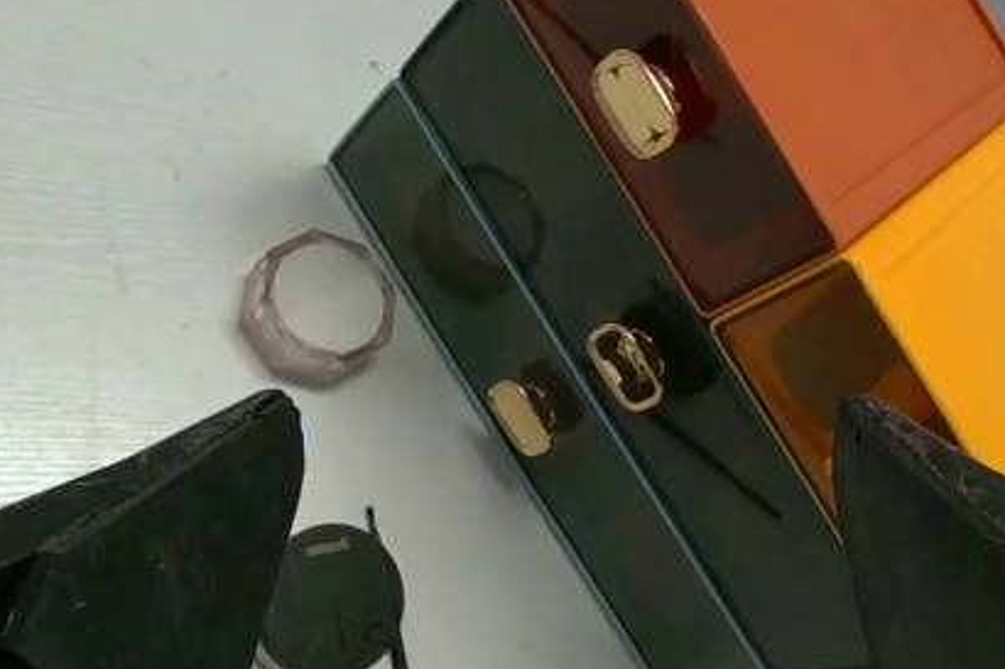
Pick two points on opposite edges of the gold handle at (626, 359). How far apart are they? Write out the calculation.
True size ≈ 3.9 cm
Edges: (607, 325), (653, 405)
Size in the image = √((653 - 607)² + (405 - 325)²) = 92 px
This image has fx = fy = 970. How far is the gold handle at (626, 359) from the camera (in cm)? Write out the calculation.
Depth = focal length × true size / size in the image = 970 × 3.9 / 92 = 41.1 cm
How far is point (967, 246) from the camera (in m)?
0.387
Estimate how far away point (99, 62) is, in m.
0.439
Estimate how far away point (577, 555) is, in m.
0.494
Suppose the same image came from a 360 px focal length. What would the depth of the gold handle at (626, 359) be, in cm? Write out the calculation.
Depth = focal length × true size / size in the image = 360 × 3.9 / 92 = 15.3 cm
